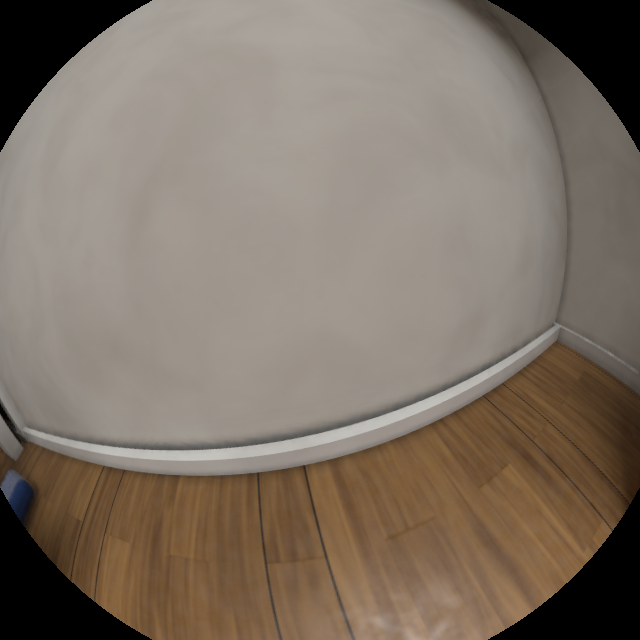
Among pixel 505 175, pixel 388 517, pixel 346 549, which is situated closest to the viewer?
pixel 346 549

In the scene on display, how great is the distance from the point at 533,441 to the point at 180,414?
3.580 ft

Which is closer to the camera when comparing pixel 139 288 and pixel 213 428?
pixel 139 288

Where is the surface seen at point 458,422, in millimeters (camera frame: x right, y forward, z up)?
(466, 572, -345)

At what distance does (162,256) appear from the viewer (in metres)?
0.339

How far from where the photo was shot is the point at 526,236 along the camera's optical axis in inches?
20.44

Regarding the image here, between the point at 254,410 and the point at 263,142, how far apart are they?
23.95 inches

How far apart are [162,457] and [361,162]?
0.935 m

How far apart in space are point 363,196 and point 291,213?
0.492 ft

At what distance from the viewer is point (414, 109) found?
0.314 metres

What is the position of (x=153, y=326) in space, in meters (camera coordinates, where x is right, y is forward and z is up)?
(-0.366, 0.381, -0.014)

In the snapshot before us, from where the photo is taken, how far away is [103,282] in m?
0.313

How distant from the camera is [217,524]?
34.2 centimetres

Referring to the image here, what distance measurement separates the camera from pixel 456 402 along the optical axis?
599 millimetres

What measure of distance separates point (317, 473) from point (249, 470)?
199 mm

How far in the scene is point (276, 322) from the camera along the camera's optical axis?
0.441m

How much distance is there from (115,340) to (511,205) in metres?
1.235

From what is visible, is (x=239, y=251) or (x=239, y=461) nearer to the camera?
(x=239, y=251)

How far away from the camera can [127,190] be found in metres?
0.264

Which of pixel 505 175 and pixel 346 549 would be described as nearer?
pixel 346 549

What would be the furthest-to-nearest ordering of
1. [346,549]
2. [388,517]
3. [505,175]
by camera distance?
[505,175]
[388,517]
[346,549]

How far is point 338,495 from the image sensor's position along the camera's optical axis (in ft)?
1.428

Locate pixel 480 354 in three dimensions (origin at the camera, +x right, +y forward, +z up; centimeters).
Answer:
(59.6, 64.9, -12.8)
